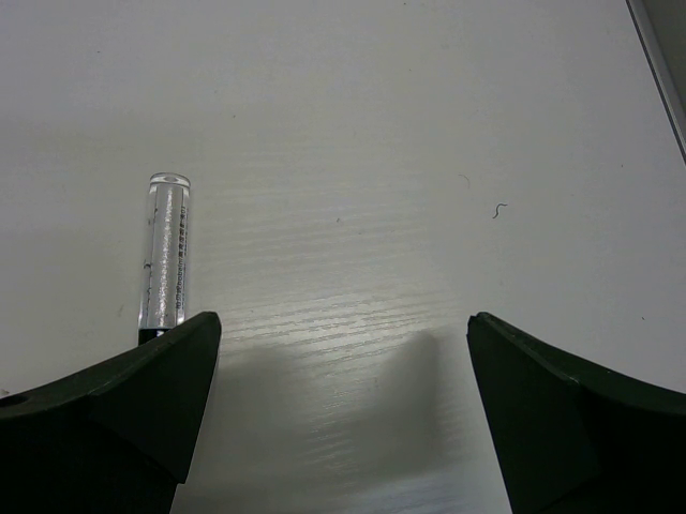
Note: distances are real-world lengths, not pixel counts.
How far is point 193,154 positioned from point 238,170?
0.061 feet

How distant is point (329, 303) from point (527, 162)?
0.395ft

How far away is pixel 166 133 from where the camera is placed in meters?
0.17

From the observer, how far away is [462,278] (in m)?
0.18

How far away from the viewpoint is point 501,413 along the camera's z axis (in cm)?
12.0

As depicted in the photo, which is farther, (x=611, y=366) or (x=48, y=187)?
(x=611, y=366)

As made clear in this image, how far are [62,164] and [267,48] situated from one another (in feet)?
0.32

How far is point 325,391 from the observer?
0.15 meters

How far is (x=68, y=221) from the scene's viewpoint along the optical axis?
0.15 metres

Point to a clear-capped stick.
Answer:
(169, 252)

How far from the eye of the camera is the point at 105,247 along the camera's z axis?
0.495 feet

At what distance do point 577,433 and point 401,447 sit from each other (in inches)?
3.43

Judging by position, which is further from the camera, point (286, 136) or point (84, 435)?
point (286, 136)

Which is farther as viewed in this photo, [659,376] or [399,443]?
[659,376]

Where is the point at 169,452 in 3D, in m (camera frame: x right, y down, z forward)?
(-0.047, 0.049, 0.108)

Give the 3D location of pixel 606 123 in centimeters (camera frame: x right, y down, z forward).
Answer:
(13.5, -7.3, 22.1)

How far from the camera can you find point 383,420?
0.16m

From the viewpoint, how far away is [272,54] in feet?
0.61
